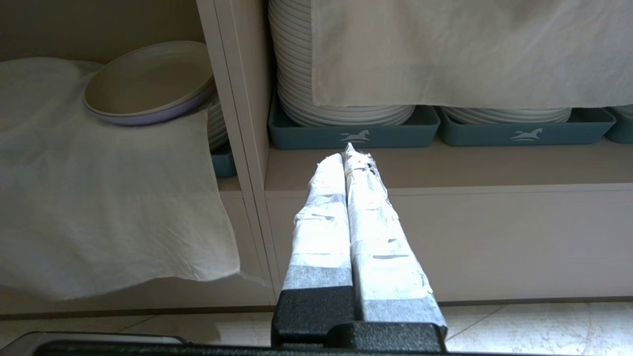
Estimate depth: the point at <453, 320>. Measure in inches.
26.6 inches
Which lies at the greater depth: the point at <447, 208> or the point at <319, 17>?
the point at <447, 208>
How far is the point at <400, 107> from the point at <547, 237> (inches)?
13.3 inches
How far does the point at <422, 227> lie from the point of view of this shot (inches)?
19.3 inches
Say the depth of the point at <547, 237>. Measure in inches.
20.7 inches
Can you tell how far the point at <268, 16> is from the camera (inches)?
17.5 inches
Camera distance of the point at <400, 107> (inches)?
17.9 inches
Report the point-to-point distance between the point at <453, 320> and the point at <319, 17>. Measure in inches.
25.4 inches
